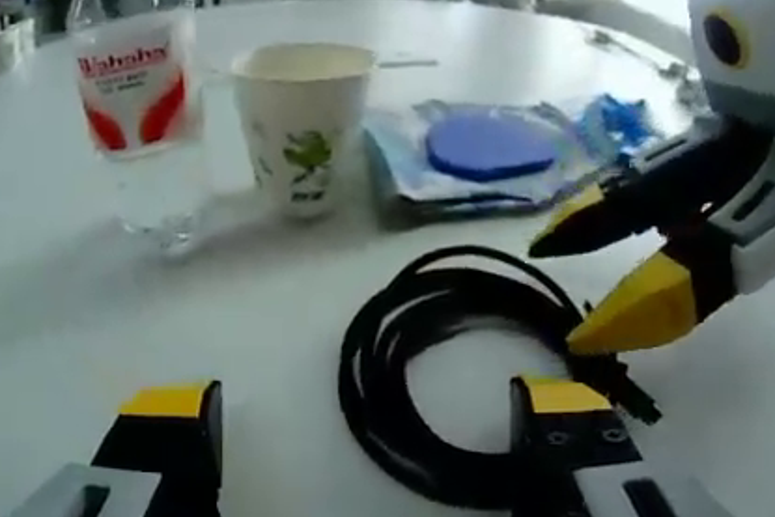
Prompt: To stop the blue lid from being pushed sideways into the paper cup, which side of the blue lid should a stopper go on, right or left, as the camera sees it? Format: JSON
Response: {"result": "left"}

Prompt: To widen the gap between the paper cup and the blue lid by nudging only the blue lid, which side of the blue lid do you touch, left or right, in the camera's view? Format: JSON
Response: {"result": "left"}

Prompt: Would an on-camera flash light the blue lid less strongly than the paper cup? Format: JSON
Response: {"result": "yes"}

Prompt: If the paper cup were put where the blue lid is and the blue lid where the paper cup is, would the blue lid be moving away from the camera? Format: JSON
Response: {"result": "no"}

